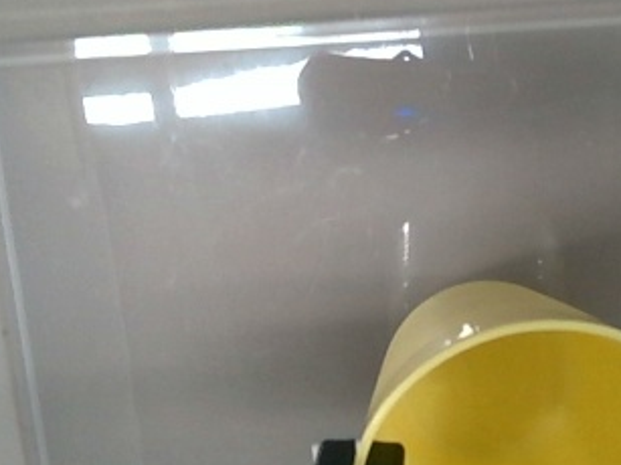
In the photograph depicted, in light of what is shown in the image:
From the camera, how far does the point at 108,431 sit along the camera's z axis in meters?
0.259

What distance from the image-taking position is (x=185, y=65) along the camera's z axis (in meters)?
0.233

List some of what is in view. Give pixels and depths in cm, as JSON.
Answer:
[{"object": "cup", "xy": [577, 447], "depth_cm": 21.3}]

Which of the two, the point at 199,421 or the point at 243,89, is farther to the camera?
the point at 199,421

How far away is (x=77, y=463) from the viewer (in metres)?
0.262

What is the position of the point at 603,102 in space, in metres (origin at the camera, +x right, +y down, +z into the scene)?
(0.085, -0.038, 0.218)

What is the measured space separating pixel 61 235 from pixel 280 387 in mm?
81

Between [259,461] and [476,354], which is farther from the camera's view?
[259,461]

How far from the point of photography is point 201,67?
23.2cm

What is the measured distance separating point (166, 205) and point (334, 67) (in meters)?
0.065

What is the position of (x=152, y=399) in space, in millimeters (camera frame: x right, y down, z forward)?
(-49, 52, 255)

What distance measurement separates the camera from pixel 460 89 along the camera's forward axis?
0.731 ft

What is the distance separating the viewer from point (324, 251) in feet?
0.781

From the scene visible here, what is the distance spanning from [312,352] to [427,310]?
1.74 inches

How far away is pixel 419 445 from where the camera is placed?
22.8 centimetres

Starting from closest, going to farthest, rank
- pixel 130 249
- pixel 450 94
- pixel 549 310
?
1. pixel 549 310
2. pixel 450 94
3. pixel 130 249

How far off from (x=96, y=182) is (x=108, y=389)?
0.065m

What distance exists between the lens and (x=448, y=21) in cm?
21.9
